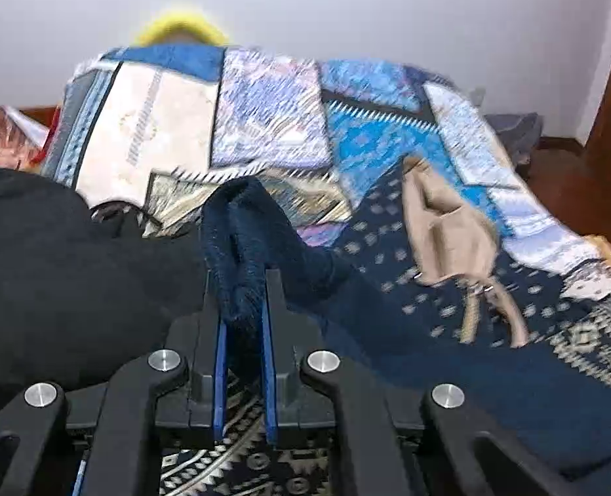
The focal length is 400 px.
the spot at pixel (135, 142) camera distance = 46.1 centimeters
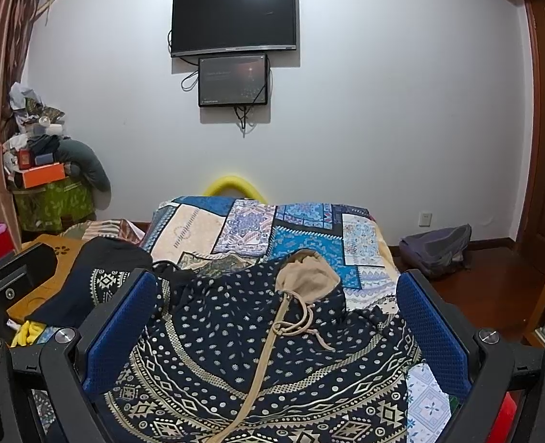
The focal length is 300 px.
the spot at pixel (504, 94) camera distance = 141.9 centimeters
